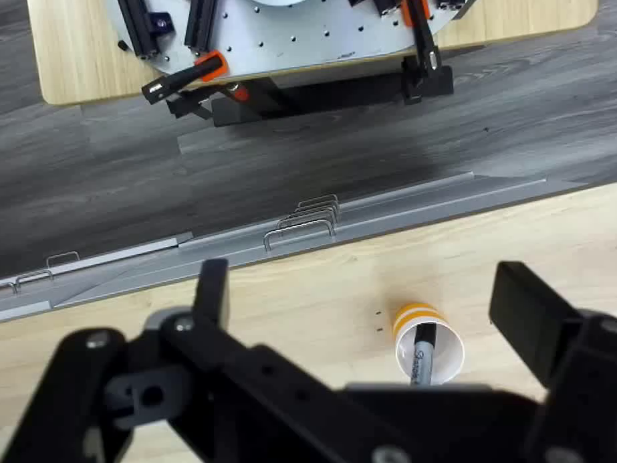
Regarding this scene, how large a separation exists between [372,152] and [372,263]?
3.190ft

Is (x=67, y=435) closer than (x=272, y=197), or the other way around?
(x=67, y=435)

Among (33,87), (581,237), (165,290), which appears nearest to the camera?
(581,237)

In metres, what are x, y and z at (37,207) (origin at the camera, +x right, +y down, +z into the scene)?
(-0.952, -0.086, 1.657)

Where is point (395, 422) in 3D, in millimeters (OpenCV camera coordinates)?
(15, 34, 89)

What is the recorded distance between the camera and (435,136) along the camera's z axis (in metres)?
1.526

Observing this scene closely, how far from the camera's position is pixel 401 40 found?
1.945 ft

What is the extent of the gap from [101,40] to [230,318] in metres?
0.408

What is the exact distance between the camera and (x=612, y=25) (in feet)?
4.775

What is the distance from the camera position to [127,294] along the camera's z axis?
656 millimetres

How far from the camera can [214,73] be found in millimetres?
618

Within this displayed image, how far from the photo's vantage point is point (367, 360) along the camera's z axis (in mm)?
641

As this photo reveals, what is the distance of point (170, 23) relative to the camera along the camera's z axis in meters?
0.595

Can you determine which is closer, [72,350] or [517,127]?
[72,350]

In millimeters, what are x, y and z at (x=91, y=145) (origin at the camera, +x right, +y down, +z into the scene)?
(-738, -293, 1615)

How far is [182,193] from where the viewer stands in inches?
63.45

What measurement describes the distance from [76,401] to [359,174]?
1500 millimetres

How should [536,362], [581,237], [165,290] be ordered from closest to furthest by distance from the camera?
[536,362]
[581,237]
[165,290]

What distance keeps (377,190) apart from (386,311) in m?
0.970

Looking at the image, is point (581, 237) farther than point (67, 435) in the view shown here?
Yes

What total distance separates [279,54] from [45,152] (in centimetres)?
134.4

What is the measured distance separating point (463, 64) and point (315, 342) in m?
1.157

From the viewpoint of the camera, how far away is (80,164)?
162.6cm
